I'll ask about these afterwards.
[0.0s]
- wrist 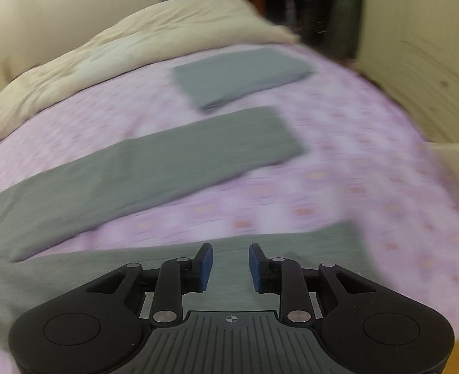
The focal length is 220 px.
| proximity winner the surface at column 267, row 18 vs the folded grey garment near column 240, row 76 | The folded grey garment near column 240, row 76 |
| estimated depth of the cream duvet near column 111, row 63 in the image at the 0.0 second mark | 634 millimeters |
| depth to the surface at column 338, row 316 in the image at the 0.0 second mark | 52 millimeters |
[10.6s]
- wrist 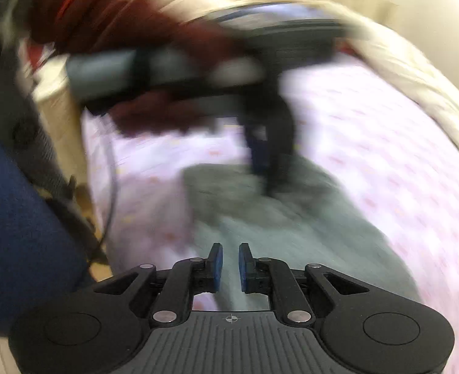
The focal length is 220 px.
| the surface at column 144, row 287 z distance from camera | 71 millimeters |
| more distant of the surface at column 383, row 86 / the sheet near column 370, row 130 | The surface at column 383, row 86 |
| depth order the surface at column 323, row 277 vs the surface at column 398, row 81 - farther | The surface at column 398, row 81 |
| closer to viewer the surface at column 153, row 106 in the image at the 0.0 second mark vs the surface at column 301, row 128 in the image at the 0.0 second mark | The surface at column 301, row 128 in the image at the 0.0 second mark |
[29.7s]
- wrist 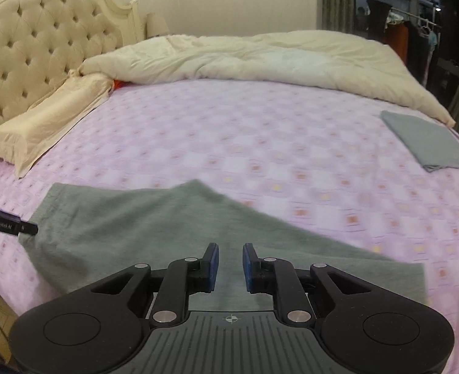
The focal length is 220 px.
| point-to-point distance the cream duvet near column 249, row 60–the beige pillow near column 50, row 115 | 783 millimeters |
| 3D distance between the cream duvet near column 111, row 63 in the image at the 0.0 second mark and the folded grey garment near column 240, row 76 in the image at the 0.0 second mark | 510 millimeters |
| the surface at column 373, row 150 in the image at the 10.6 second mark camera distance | 302 millimeters |
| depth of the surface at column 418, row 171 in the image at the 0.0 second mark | 266 millimeters |
